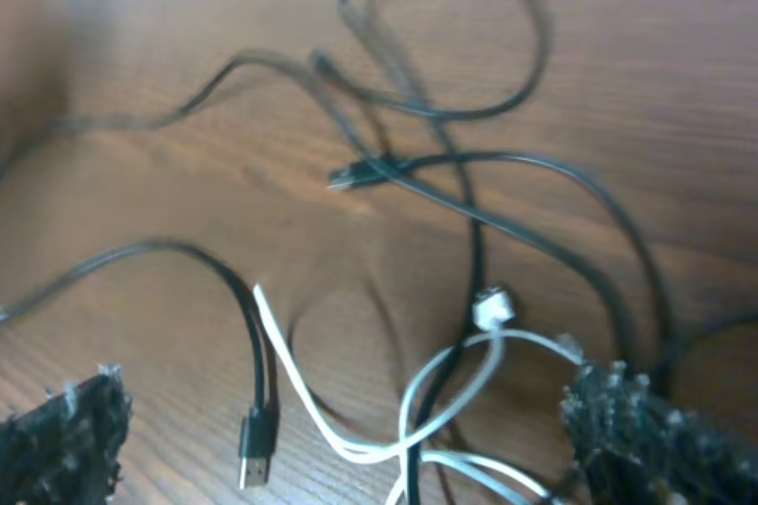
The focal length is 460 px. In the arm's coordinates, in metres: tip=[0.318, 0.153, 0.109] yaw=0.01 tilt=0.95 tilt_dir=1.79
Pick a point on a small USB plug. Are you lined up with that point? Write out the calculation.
Small USB plug: at (257, 428)
Spot straight below the gripper: (408, 457)
Error right in the picture ≈ -0.070 m
Error up in the picture ≈ 0.013 m
Picture right, in the arm's axes = (cos(yaw), sin(yaw)) = (cos(0.01), sin(0.01)) = (1.000, 0.010)
Picture up, in the arm's axes = (-sin(yaw), cos(yaw)) = (-0.010, 1.000)
Move = error right × picture right + error up × picture up = -0.070 × (1.000, 0.010) + 0.013 × (-0.010, 1.000) = (-0.070, 0.012) m
New position = tip + move = (0.318, 0.153) + (-0.070, 0.012) = (0.248, 0.165) m
Distance to move = √((-0.070)² + 0.012²) = 0.071 m
Lined up (within 0.02 m)? 0.071 ≥ 0.02, so no
